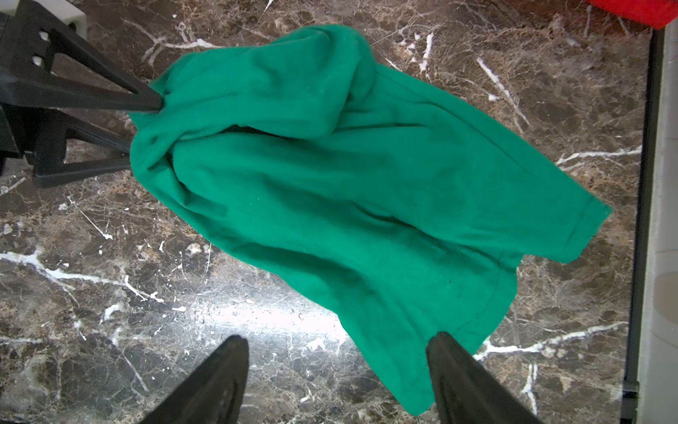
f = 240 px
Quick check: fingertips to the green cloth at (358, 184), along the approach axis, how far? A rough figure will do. 0.16 m
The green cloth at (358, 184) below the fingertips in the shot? no
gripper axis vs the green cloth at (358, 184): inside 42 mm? yes
